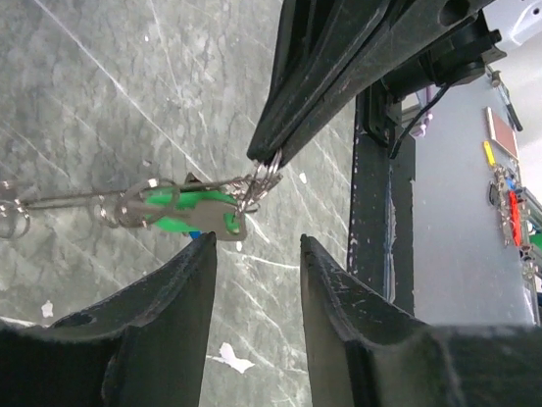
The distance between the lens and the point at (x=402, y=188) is 52.4 centimeters.
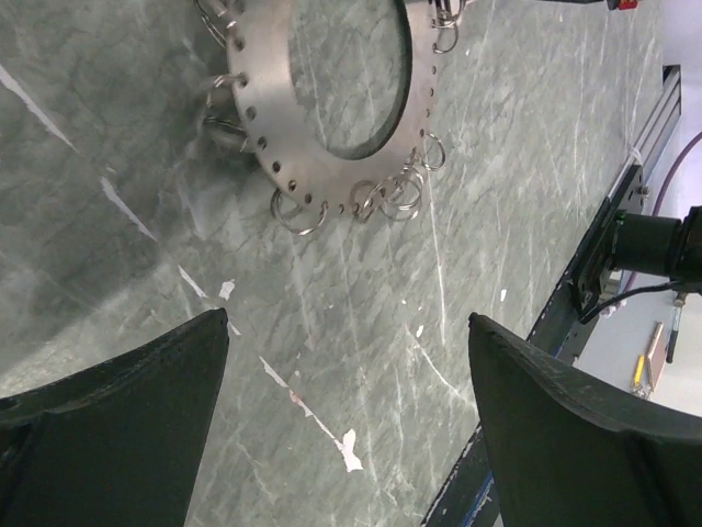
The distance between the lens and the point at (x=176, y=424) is 11.0 centimeters.
